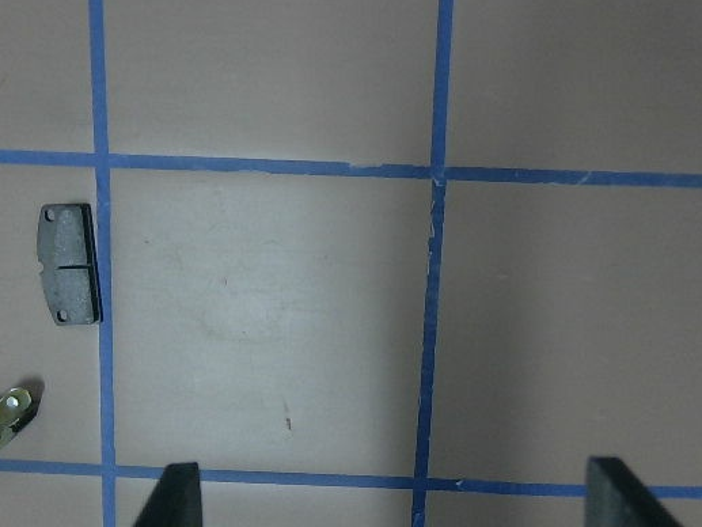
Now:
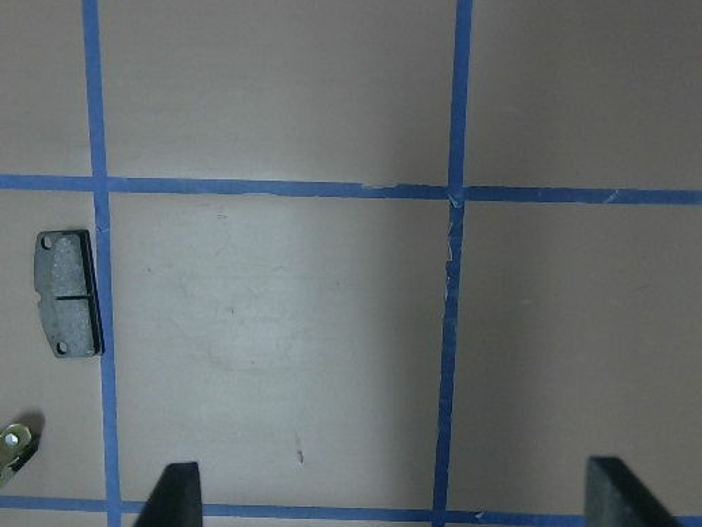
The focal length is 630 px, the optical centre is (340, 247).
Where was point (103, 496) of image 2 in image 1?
[99, 461]
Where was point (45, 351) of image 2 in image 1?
[46, 318]
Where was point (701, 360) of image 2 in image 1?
[669, 335]
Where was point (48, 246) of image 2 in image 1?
[51, 218]
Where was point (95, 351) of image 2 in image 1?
[94, 319]
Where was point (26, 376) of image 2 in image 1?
[27, 344]
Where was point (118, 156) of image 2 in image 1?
[120, 134]
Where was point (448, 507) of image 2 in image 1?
[429, 475]
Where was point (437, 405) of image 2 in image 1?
[419, 376]
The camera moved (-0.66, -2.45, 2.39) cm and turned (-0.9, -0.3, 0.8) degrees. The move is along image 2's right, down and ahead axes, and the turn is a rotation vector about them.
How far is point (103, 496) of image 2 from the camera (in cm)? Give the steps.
Match in image 1: (99, 461)
Lens distortion: small
Corrected for the turn = (99, 461) rotated by (0.9, 0.3, -0.8) degrees = (107, 453)
Shift in y = 453 - 496 = -43 px
Pixels from centre = 453 - 247 = 206 px
Depth = (focal length * move down - pixels from centre * move ahead) / shift = (630 * (-2.45) - 206 * 2.39) / (-43) = (-1543.5 - 492.34) / (-43) = -2035.84 / (-43) = 47.3 cm
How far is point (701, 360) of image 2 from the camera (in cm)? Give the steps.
Match in image 1: (669, 335)
Lens distortion: small
Corrected for the turn = (669, 335) rotated by (0.9, 0.3, -0.8) degrees = (674, 321)
Shift in y = 321 - 360 = -39 px
Pixels from centre = 321 - 247 = 74 px
Depth = (focal length * move down - pixels from centre * move ahead) / shift = (630 * (-2.45) - 74 * 2.39) / (-39) = (-1543.5 - 176.86) / (-39) = -1720.36 / (-39) = 44.1 cm
